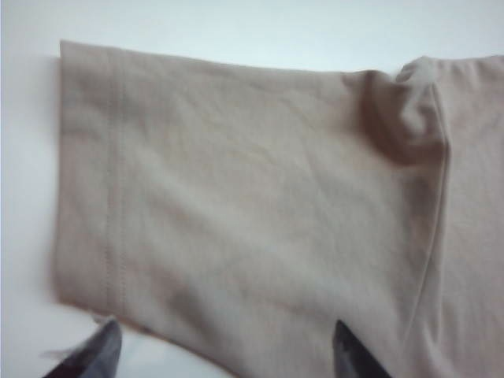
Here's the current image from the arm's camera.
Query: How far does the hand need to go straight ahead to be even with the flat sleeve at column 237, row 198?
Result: 9.9 centimetres.
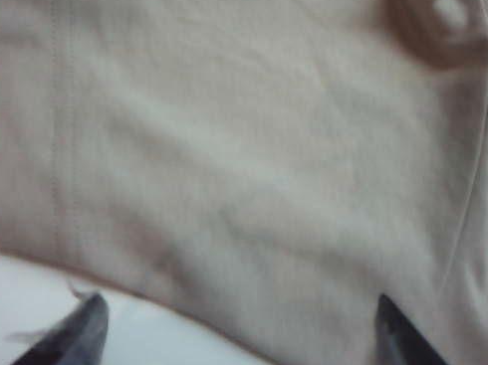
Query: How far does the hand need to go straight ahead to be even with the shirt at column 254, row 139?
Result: 10.0 centimetres.
